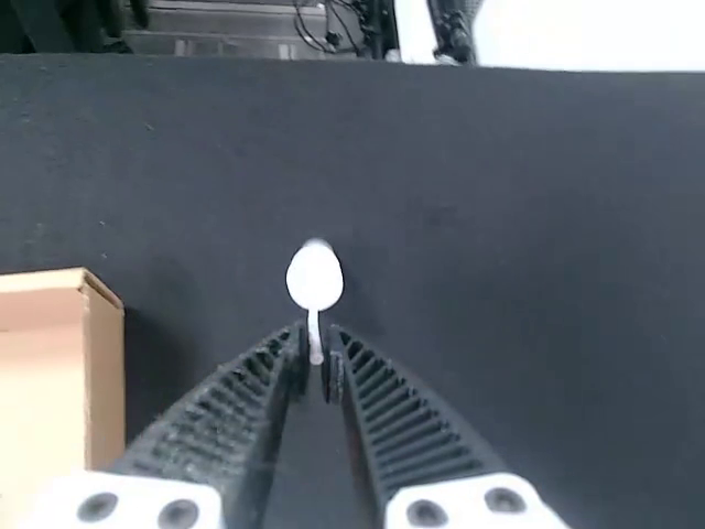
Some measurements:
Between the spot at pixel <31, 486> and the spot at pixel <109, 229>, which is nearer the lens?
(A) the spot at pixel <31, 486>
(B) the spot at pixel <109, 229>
(A) the spot at pixel <31, 486>

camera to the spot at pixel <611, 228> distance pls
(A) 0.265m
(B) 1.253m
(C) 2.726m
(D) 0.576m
(A) 0.265m

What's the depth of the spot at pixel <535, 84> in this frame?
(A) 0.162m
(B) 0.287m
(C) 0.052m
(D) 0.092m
(B) 0.287m

